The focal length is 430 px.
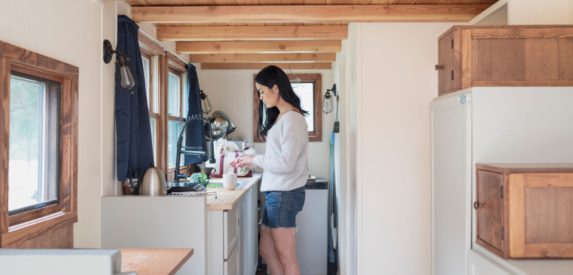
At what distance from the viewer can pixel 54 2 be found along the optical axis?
73.0 inches

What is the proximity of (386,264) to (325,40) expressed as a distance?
206 centimetres

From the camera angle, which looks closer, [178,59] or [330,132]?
[178,59]

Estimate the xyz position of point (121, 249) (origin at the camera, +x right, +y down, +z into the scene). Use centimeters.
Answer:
(-65, 44, 169)

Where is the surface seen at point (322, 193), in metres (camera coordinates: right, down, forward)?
(0.36, 0.56, 4.29)

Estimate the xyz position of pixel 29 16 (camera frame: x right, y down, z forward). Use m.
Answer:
(-1.01, -0.47, 1.68)

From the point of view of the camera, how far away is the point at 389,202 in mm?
2863

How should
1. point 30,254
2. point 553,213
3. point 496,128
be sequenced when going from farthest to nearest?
1. point 496,128
2. point 553,213
3. point 30,254

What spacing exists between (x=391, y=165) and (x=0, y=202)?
2.18 meters

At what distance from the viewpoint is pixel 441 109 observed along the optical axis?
212cm

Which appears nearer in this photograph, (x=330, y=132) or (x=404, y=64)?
(x=404, y=64)

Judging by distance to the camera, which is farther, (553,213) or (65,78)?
(65,78)

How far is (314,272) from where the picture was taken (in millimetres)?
4273

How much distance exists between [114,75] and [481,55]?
1.94m

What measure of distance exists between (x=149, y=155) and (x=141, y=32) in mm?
915

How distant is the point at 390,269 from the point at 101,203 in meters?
1.87

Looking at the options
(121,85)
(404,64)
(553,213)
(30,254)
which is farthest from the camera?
(404,64)

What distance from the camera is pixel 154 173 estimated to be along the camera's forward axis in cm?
251

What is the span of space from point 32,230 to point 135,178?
1.07 metres

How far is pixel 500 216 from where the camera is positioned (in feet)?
5.13

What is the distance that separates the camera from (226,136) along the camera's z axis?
490 cm

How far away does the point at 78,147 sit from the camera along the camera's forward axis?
207 centimetres

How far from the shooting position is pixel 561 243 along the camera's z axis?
152 centimetres
